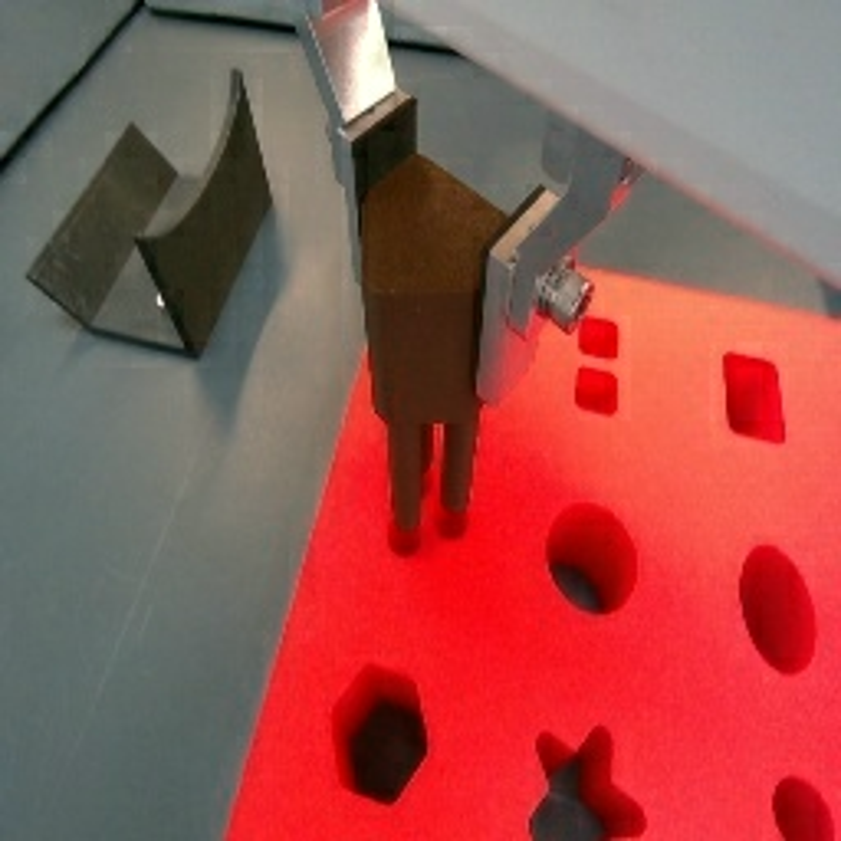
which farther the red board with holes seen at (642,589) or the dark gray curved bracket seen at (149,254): The dark gray curved bracket
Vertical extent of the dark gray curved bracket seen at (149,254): 6.6 centimetres
